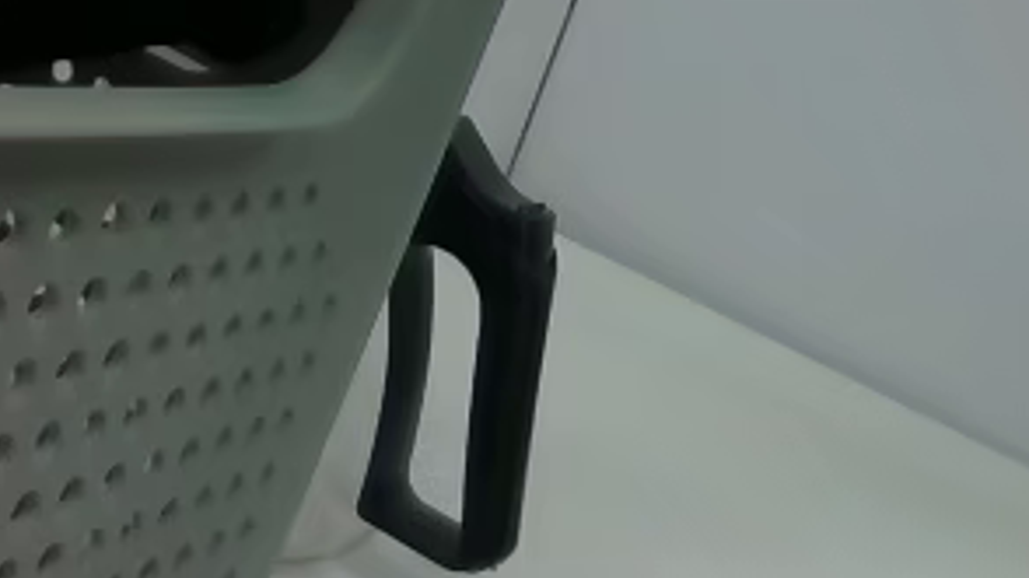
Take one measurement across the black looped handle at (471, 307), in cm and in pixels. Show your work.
True span: about 10.0 cm
Edges: (432, 563), (493, 164)
Span in the image = sqrt((493 - 432)^2 + (563 - 164)^2) = 404 px
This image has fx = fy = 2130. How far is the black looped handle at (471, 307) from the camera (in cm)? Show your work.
Depth = focal length * true span / span in the image = 2130 * 10.0 / 404 = 52.7 cm
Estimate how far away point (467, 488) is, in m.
0.522
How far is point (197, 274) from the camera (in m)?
0.290
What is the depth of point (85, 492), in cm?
29.0
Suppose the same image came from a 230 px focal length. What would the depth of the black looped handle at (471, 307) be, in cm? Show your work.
Depth = focal length * true span / span in the image = 230 * 10.0 / 404 = 5.7 cm
